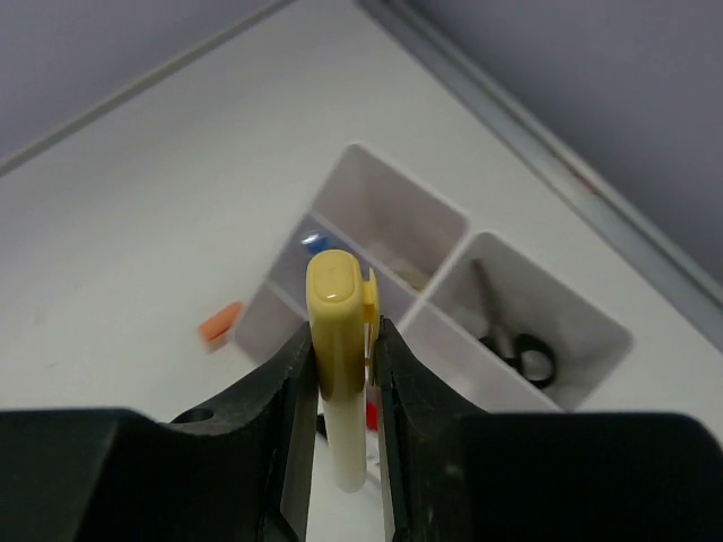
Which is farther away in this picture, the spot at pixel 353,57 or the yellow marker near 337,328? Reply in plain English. Given the spot at pixel 353,57 and the yellow marker near 337,328, the farther one from the lens is the spot at pixel 353,57.
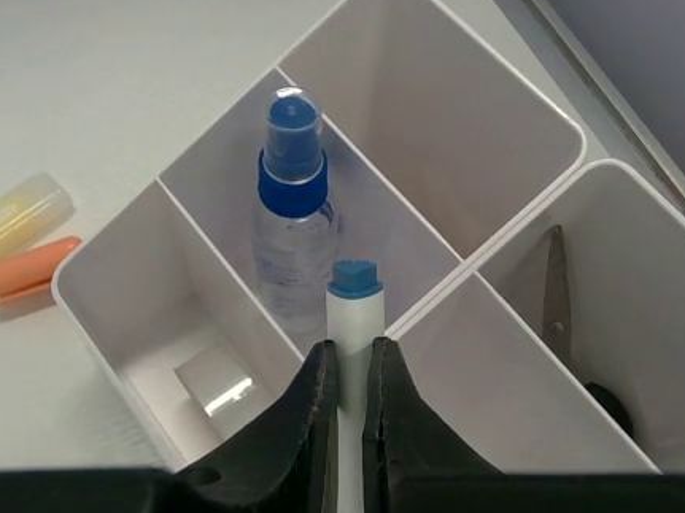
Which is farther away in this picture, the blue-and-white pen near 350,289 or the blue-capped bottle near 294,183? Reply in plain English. Given the blue-and-white pen near 350,289 and the blue-capped bottle near 294,183, the farther one from the lens is the blue-capped bottle.
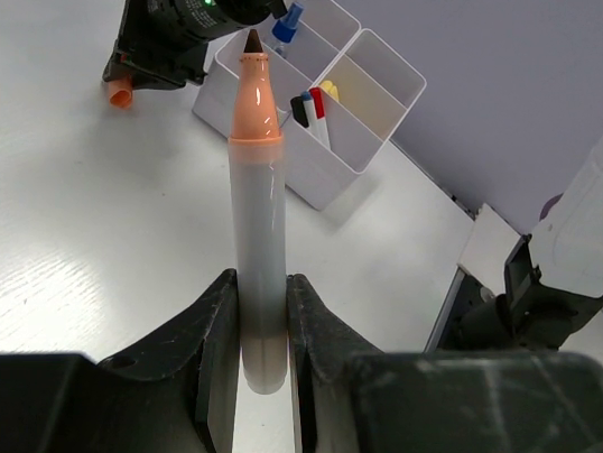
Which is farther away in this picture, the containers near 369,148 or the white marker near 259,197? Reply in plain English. Given the containers near 369,148 and the white marker near 259,197, the farther one from the lens is the containers.
